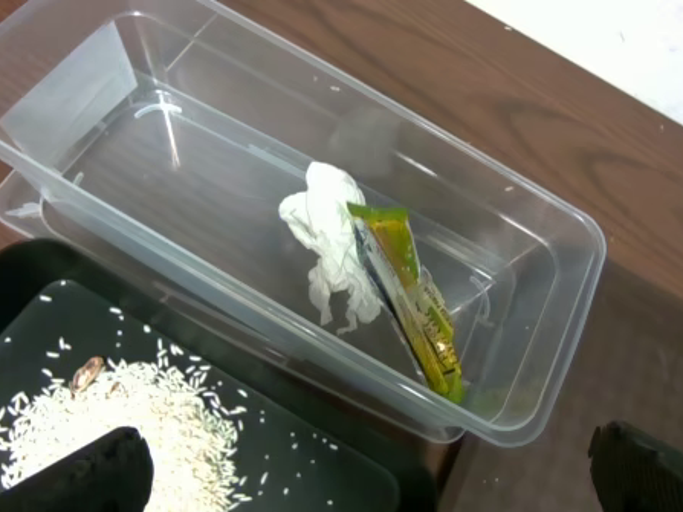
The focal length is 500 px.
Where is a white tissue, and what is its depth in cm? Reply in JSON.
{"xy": [313, 214], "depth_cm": 31.2}
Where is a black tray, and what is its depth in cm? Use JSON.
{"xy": [355, 503], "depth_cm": 29.1}
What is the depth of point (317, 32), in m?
0.42
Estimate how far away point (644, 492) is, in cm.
7.3
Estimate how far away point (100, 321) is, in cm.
29.8
